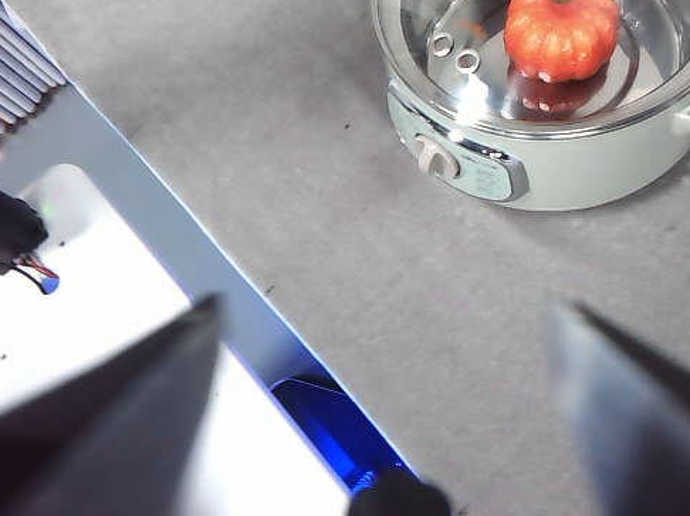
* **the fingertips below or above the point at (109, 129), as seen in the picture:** below
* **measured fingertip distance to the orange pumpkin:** 14.2 inches
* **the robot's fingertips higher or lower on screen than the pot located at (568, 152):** lower
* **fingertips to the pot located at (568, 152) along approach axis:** 10.1 inches
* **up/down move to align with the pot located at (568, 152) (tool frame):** 2.0 inches down
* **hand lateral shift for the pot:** 4.4 inches right
